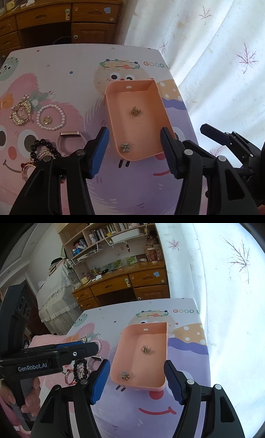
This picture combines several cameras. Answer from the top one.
Q1. How much distance lies between the gold clip at (135, 110) and the blue-green flower clip at (126, 147), point to point?
A1. 9.5 centimeters.

Q2. Please compute the straight-line distance between point (134, 198) and the metal bar at (70, 134).
A2. 19.2 centimeters.

Q3. Give me the depth of point (157, 125).
A3. 29.5 centimeters.

Q4. how far is it the counter at (70, 68) to the small gold charm at (46, 119)
A4. 17.1 centimeters.

Q5. Can you tell how far the small gold charm at (46, 119) is from the camera?
A5. 22.6 centimeters.

